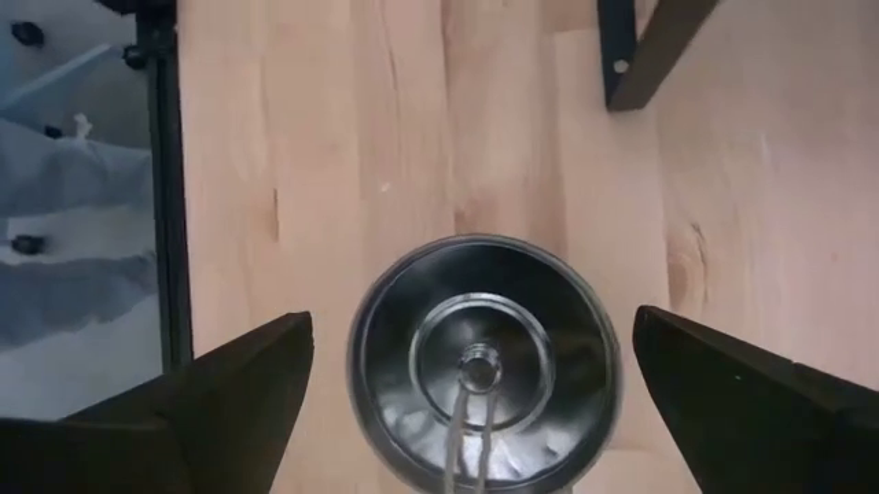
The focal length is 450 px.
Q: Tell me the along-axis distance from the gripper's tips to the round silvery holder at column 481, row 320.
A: Something like 1.1 cm.
